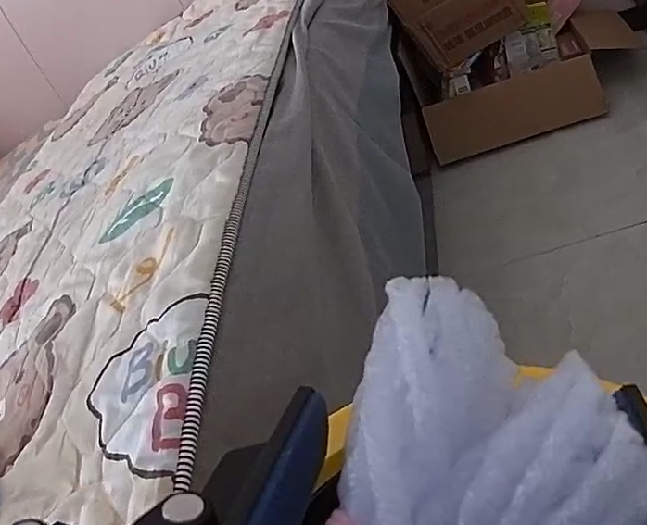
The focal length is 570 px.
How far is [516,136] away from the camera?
127.0 cm

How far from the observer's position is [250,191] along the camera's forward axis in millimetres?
513

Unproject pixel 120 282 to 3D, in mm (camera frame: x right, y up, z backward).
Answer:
(-183, -18, -485)

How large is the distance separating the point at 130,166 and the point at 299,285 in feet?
1.232

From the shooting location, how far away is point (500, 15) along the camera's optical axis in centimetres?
122.2

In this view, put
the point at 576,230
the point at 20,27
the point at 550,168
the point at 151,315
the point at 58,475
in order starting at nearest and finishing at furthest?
the point at 58,475
the point at 151,315
the point at 576,230
the point at 550,168
the point at 20,27

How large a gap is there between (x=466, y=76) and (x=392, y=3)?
0.256 m

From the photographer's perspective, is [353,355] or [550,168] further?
[550,168]

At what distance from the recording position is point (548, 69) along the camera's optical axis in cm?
118.8

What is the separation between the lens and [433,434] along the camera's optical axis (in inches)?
3.51

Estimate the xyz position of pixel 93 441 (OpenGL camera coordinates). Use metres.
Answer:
(-0.163, -0.119, -0.355)

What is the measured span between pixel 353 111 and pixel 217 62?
0.898 feet

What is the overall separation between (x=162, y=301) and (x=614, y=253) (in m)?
0.813

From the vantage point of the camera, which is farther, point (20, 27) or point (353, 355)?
point (20, 27)

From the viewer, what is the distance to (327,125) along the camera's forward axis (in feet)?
2.202

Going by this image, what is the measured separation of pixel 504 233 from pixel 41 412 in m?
0.925

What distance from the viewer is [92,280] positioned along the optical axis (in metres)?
0.525

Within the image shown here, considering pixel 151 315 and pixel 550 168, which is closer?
pixel 151 315

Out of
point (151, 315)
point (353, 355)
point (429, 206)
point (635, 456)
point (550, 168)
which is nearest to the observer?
point (635, 456)

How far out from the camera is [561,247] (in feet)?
3.268

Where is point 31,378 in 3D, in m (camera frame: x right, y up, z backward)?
(-0.269, -0.101, -0.458)

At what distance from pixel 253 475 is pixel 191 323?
30.1 centimetres

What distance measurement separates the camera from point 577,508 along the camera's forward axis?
7.4 centimetres
